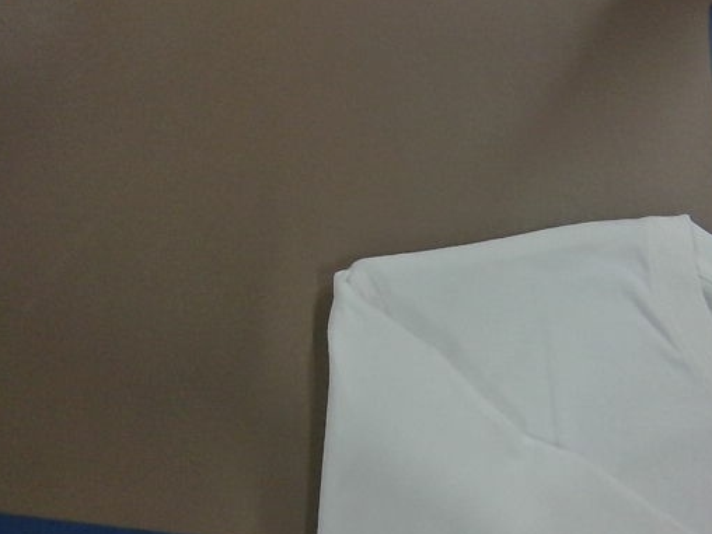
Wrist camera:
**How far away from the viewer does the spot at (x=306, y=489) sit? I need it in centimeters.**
About 25.6 cm from the camera.

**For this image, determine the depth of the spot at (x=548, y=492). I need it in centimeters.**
I'd estimate 26.8 cm.

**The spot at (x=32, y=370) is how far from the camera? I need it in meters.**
0.256 m from the camera.

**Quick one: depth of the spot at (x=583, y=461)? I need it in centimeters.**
Depth: 27.6 cm.

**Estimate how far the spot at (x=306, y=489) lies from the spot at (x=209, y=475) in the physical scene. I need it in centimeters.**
3.7 cm or so.

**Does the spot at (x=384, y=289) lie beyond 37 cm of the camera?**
No.

